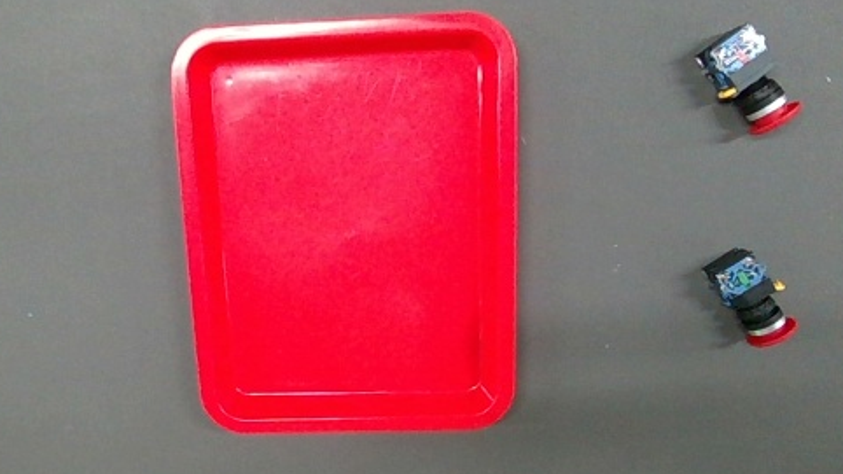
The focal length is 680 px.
Verify: width of the red tray located at 347,219 > 200 mm? Write 1 for yes and 0 for no. Answer: 1
Judging from the image, how far is the red tray located at 347,219 from the red buttons located at 747,79, in mm? Answer: 321
What's the distance from my viewpoint to the red buttons located at 747,79, in mm? Answer: 502
Need depth of the red tray located at 347,219 from the camera. Report lengths in mm. Answer: 565
